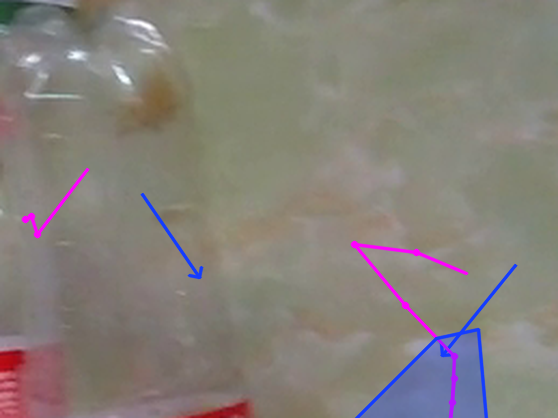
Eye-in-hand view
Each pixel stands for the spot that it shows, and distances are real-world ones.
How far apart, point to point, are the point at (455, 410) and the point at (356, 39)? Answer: roughly 4.1 inches
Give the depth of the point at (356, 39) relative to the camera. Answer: 9.6 inches from the camera.
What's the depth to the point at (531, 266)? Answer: It's roughly 8.8 inches from the lens.
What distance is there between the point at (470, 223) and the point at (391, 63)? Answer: I get 1.9 inches.
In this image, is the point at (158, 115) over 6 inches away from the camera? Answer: yes
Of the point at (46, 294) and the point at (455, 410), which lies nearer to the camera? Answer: The point at (455, 410), I think.
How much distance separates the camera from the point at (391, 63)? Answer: I'd estimate 9.4 inches.
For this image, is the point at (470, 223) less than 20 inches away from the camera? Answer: yes
